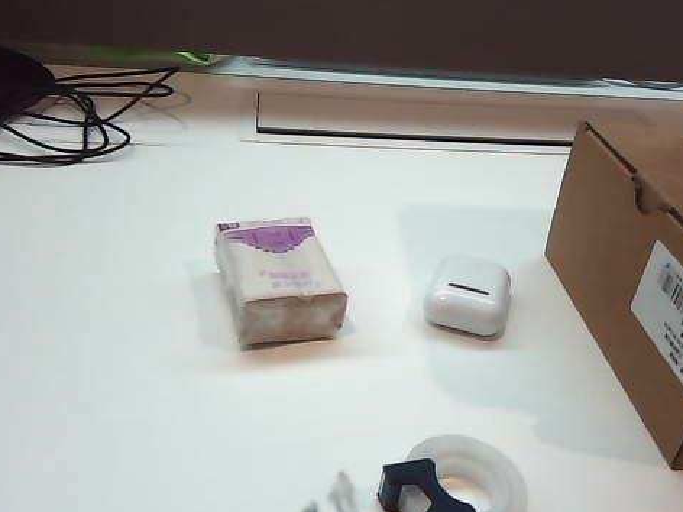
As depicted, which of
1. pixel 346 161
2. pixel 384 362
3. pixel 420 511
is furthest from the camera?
pixel 346 161

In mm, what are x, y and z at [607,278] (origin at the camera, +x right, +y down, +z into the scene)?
(138, 12, 332)

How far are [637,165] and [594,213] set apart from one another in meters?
0.040

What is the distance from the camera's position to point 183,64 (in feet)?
2.150

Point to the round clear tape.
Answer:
(459, 498)

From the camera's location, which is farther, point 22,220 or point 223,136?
point 223,136

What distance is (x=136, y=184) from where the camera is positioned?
0.454 meters

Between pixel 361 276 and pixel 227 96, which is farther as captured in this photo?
pixel 227 96

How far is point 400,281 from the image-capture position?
0.381 m

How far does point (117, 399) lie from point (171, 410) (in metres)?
0.024

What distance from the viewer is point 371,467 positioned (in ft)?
0.879

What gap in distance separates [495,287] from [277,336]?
11.7 centimetres

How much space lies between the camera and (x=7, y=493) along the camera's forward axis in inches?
9.86

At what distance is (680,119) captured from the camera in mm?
649

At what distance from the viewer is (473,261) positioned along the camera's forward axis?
362 mm

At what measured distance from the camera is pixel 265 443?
0.276 m

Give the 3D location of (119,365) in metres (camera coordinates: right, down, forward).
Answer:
(-0.102, 0.050, 0.310)

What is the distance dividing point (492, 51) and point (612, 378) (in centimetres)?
42.1

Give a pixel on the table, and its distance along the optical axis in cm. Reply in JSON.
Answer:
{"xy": [91, 420], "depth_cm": 28.2}
